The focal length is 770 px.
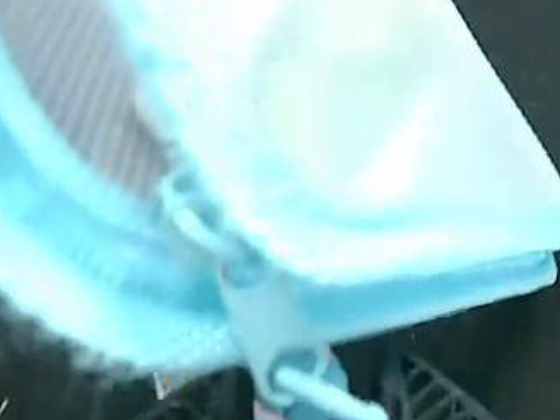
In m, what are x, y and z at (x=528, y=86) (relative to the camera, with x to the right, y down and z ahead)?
(0.093, -0.046, 0.291)

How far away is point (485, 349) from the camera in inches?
9.67

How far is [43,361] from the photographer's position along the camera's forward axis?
20.8 cm

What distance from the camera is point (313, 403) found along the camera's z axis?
116 millimetres

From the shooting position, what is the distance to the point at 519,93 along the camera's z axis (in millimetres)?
289

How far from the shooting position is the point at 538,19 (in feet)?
1.001

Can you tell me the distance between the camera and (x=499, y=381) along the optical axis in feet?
0.797

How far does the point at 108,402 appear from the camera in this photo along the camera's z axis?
20.8cm

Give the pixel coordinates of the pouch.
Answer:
(330,105)

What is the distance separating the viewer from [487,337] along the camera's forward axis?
0.811 feet
